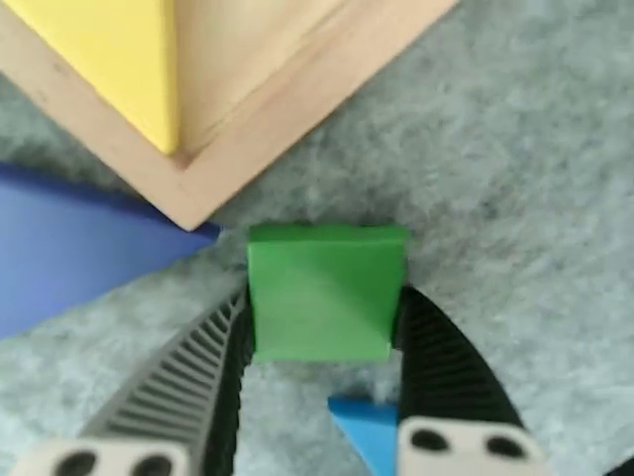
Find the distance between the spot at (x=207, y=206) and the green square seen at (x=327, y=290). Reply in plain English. Straight-line distance, the spot at (x=207, y=206) to the green square seen at (x=327, y=290): 3.5 cm.
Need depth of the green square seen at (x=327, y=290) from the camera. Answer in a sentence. The camera is separated from the green square seen at (x=327, y=290) by 10.8 cm.
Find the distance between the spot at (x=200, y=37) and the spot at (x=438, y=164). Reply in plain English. Straight-line distance, the spot at (x=200, y=37) to the spot at (x=438, y=164): 5.6 cm.
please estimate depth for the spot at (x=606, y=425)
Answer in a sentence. Along the camera's viewing axis, the spot at (x=606, y=425) is 15.3 cm out.
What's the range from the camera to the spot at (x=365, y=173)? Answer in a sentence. From the viewpoint of this photo, the spot at (x=365, y=173) is 10.1 cm away.
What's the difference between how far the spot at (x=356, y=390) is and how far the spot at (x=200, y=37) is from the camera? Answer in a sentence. Taking the spot at (x=200, y=37) as the reference, the spot at (x=356, y=390) is farther away by 5.2 cm.
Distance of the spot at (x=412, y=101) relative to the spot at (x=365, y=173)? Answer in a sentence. The distance from the spot at (x=365, y=173) to the spot at (x=412, y=101) is 1.8 cm.
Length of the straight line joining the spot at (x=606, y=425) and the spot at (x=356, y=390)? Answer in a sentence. Taking depth into account, the spot at (x=606, y=425) and the spot at (x=356, y=390) are 9.1 cm apart.
